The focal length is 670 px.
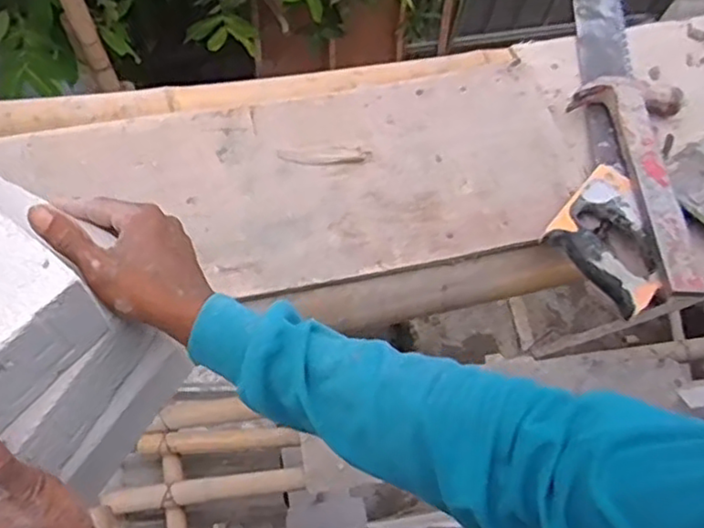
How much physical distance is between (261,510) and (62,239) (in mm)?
2136

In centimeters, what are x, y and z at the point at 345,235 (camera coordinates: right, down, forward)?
(-0.7, -2.7, 65.6)

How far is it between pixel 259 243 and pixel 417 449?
312mm

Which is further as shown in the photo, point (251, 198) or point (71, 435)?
point (251, 198)

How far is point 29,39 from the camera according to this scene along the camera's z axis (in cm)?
231.8

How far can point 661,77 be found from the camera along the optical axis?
784mm

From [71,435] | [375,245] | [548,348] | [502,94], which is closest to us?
[71,435]

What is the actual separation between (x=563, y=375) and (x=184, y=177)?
2004 mm

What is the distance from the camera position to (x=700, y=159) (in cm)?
71.7

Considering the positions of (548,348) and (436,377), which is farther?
(548,348)

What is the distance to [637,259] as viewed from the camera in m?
0.656

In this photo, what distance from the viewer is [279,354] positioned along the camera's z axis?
0.416m

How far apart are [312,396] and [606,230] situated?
0.390m

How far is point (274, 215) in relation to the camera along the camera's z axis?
667 millimetres

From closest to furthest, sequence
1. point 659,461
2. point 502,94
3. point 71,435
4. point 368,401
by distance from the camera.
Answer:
point 659,461, point 368,401, point 71,435, point 502,94

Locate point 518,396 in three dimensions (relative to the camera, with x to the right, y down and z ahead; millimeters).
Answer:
(101, 80, 409)

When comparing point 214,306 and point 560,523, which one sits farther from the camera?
point 214,306

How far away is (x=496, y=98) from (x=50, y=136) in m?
0.477

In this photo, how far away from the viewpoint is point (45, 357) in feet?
1.321

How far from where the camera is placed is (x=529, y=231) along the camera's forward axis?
66.8cm

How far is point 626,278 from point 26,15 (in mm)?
2339

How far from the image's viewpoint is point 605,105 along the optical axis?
738mm

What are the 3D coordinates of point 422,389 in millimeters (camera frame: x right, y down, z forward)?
(42, 76, 406)
